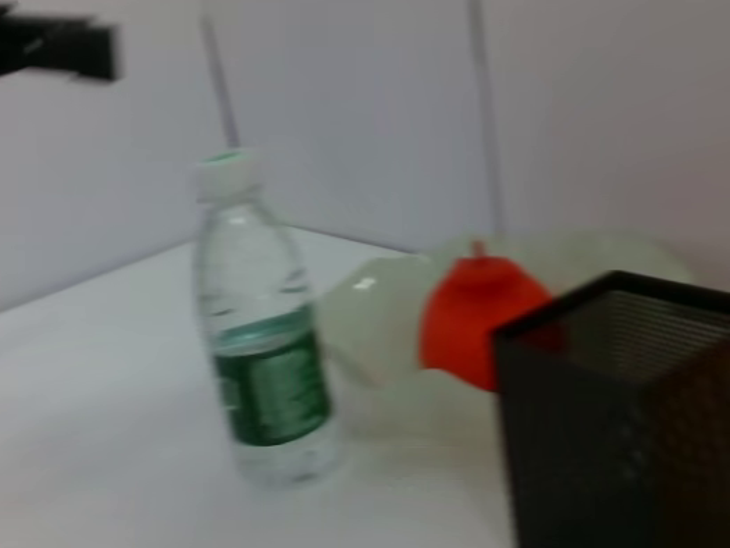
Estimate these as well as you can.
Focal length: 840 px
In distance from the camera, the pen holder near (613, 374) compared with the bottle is closer.
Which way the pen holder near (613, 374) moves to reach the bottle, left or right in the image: left.
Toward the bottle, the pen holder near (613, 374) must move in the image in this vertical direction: up.
